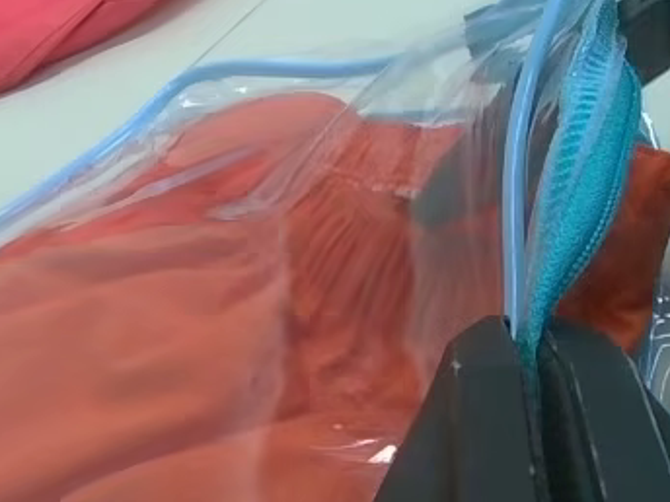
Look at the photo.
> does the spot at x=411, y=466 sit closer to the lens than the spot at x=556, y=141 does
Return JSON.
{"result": true}
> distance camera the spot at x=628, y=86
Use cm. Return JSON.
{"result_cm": 12}
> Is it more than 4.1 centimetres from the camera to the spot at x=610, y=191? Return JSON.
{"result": true}
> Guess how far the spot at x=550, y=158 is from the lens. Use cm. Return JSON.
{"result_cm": 10}
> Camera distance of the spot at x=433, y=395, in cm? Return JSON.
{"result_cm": 7}
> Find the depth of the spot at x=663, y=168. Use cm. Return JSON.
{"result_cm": 12}
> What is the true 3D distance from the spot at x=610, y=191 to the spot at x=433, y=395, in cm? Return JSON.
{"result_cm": 5}
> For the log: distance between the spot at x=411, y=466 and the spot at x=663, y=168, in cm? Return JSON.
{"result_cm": 8}
